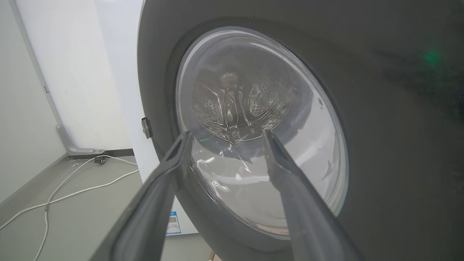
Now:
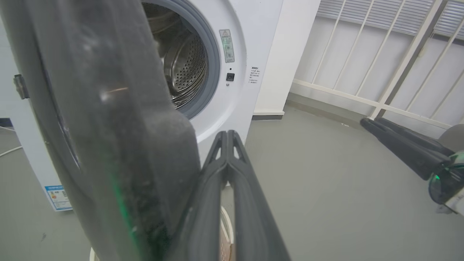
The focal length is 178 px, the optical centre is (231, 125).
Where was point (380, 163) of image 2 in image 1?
out of view
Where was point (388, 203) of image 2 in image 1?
out of view
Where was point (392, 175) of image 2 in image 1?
out of view
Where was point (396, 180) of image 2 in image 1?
out of view
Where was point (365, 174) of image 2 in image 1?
out of view
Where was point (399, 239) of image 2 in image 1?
out of view
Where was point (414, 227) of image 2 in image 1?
out of view
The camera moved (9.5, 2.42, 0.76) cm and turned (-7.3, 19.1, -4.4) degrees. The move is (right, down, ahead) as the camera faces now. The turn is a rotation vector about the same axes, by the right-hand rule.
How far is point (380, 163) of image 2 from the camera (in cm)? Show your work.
Match in image 1: out of view, so can't triangulate
Depth by eye ≈ 114.7 cm
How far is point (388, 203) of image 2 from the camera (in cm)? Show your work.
Match in image 1: out of view, so can't triangulate
Depth by eye ≈ 84.9 cm
